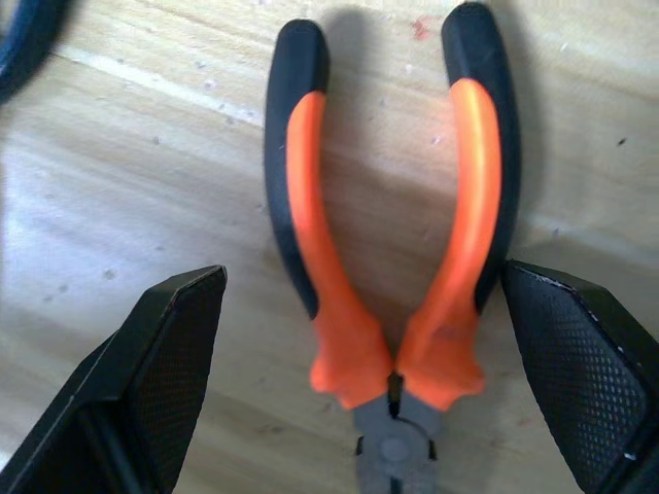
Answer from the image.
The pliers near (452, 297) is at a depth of 9.4 centimeters.
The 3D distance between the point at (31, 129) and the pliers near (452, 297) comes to 12.6 centimeters.
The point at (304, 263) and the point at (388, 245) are 2.4 centimeters apart.
